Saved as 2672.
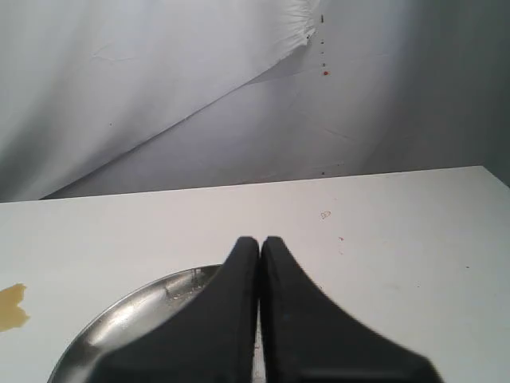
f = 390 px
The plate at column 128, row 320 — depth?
42.7 centimeters

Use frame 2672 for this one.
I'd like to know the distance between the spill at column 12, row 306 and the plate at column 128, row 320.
16.8 centimeters

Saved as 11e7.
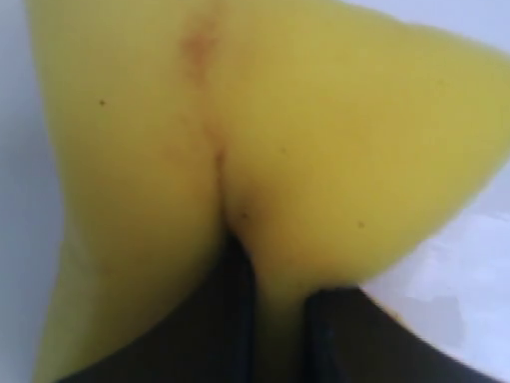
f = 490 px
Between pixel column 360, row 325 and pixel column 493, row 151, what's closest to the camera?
Pixel column 360, row 325

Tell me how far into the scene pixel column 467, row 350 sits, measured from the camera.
15.0 centimeters

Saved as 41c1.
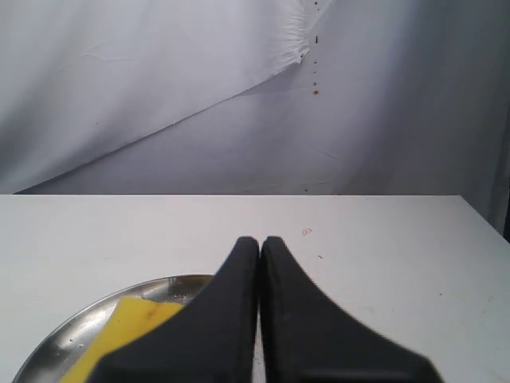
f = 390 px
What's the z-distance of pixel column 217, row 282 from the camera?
9.4 centimeters

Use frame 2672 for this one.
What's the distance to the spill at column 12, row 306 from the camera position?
48.2 centimeters

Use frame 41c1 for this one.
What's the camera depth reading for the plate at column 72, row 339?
39.7 centimeters

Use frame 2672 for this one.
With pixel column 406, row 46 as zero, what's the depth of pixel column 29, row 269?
-21.9 centimeters

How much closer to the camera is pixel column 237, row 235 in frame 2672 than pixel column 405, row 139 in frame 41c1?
28.7 centimeters

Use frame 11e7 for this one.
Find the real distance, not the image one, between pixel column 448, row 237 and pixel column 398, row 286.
2.1 centimeters

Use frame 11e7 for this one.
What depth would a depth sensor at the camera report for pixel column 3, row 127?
15.5 centimeters

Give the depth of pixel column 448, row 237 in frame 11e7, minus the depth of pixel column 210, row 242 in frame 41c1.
-42.9 centimeters

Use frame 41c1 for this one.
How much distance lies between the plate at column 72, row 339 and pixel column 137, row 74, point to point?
54.5 centimeters

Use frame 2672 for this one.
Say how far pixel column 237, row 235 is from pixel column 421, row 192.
30.2 centimeters

